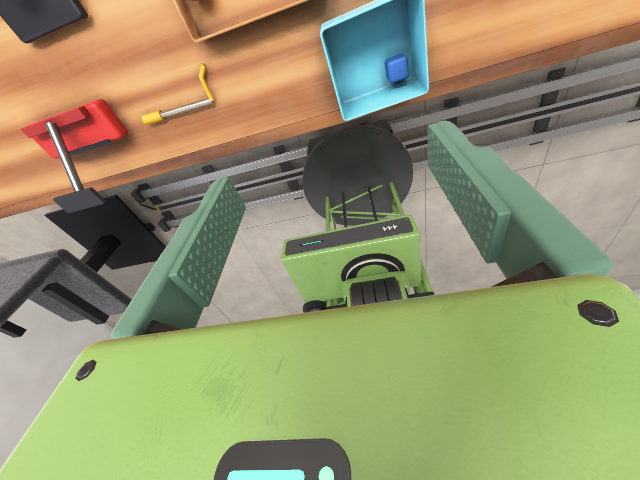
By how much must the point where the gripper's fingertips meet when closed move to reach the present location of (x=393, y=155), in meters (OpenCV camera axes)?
(0.300, -0.312, 0.940)

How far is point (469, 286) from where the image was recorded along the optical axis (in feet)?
6.892

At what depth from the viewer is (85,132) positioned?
515 millimetres

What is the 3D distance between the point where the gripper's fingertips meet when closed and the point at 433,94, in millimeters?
470

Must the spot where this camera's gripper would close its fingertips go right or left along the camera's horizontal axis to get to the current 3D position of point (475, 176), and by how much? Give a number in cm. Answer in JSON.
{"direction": "right", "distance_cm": 4.9}

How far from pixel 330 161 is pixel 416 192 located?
653 mm

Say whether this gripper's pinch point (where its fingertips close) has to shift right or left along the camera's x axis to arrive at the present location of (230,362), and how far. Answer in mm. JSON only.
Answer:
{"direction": "left", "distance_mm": 20}

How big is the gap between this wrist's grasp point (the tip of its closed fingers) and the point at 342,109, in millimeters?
362

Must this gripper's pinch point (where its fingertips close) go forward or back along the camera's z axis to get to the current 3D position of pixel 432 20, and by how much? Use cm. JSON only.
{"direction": "forward", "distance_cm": 28.0}

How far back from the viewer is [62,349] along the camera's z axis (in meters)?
2.178

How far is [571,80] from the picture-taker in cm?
108.2

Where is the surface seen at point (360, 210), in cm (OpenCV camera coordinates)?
(19.7, -14.4, 127.5)

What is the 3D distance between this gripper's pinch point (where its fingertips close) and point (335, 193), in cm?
108.6

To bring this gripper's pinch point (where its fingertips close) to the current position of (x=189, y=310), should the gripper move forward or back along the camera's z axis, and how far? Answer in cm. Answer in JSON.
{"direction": "back", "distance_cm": 4.0}

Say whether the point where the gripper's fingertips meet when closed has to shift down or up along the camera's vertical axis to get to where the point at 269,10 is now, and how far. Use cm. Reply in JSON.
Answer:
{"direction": "up", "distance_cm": 32.4}

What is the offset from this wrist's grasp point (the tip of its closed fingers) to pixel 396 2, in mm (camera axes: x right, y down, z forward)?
(115, -331, 264)

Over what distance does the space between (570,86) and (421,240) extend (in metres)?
0.998

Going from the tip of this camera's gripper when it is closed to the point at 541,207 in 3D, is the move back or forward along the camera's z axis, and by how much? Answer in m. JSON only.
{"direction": "back", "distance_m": 0.072}

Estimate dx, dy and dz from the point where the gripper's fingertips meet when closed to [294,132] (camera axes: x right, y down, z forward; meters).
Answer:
(-0.056, -0.185, 0.399)

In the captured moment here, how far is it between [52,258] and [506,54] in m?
1.707
